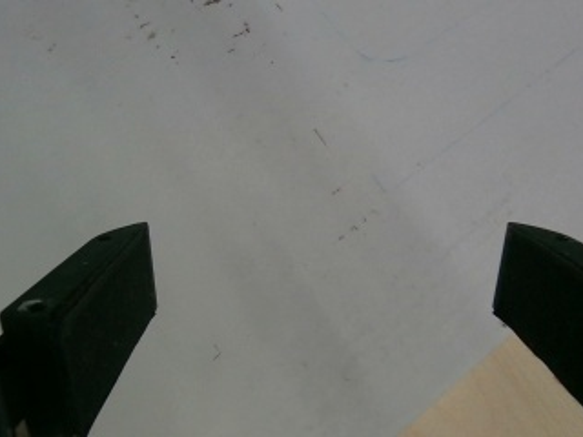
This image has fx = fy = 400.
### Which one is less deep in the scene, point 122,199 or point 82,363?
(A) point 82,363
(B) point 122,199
A

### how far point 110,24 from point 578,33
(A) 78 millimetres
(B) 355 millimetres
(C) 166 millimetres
B

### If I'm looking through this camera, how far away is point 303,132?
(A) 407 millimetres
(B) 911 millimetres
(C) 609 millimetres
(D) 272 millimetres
D

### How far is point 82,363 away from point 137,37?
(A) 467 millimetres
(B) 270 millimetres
B

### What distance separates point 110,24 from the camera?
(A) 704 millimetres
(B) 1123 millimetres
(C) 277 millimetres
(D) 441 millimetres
C

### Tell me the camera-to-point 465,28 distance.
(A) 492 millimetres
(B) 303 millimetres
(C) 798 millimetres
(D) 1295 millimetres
B

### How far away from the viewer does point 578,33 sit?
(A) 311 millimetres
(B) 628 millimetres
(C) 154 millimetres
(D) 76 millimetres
A

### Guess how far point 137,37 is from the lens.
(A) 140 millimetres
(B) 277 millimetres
B

